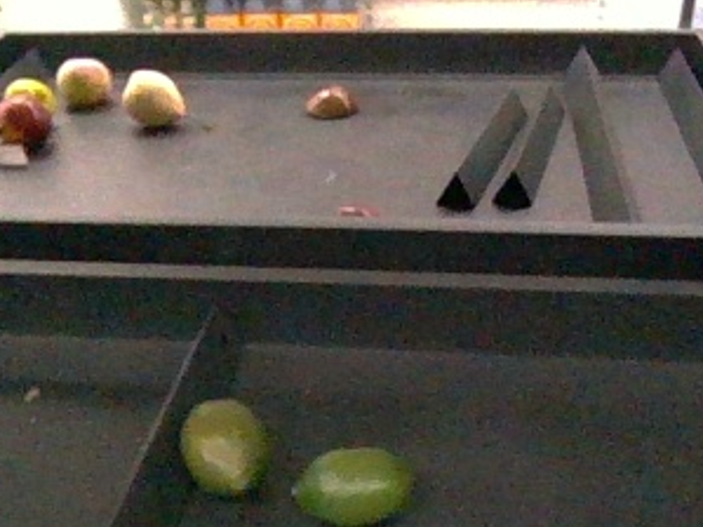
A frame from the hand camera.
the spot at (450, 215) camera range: 113 cm
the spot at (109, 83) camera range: 155 cm
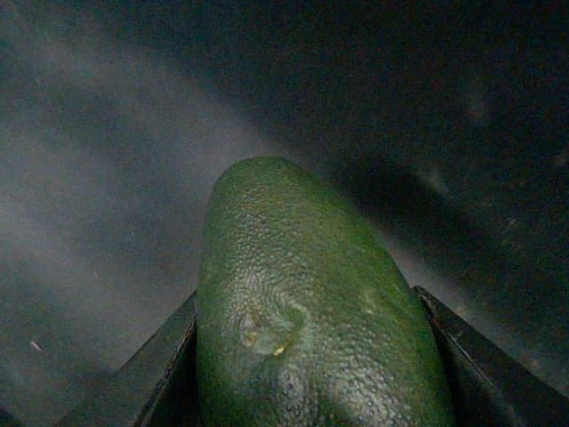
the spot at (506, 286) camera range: 15 cm
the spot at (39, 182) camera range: 16 cm
